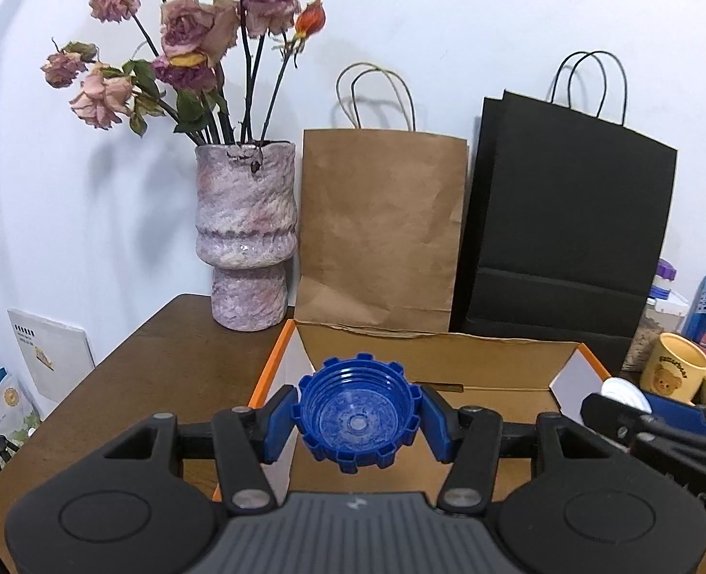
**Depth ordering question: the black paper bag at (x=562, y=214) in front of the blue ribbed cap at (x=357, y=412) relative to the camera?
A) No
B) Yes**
A)

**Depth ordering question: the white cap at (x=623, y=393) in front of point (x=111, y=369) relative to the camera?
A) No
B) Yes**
B)

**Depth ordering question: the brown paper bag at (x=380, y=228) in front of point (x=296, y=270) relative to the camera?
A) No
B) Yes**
B)

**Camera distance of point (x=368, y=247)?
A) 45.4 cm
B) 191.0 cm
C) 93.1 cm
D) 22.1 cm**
A)

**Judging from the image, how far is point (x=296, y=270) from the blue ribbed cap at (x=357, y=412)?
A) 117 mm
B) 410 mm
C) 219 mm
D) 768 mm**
B)

